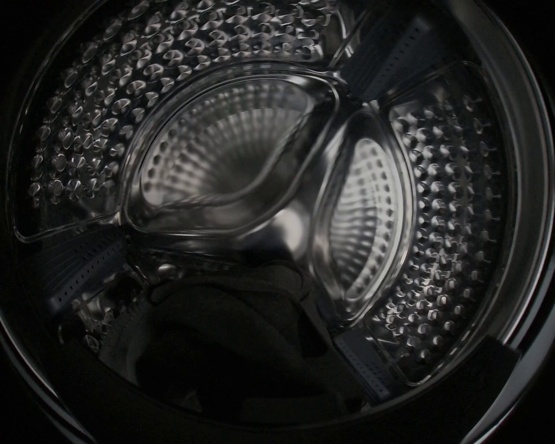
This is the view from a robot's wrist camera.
From the camera's point of view, which is nearer: the surface at column 350, row 288 or the surface at column 174, row 171?
The surface at column 174, row 171.
Tell me: the surface at column 389, row 276 or the surface at column 378, row 140, which is nearer the camera?
The surface at column 378, row 140.
Depth of the surface at column 181, row 269 from the viewer? A rough figure will do.
Approximately 0.20m.
Please report the distance between the lens and the surface at column 322, row 120. A rough figure will do.
Approximately 0.17m.
Determine the distance from the surface at column 174, row 171 to the surface at column 322, row 120. A rough figure will do.
Approximately 0.22m.
Measure the straight-line distance from the surface at column 350, row 288 to the surface at column 181, row 269. A rough figure will do.
Approximately 0.29m.
Can you tell how far the surface at column 352, row 310 is from the camera? A rough figure will do.
Approximately 0.25m.
how far apart the surface at column 389, row 276 and the surface at column 352, row 310
A rough figure will do.
Approximately 0.10m.
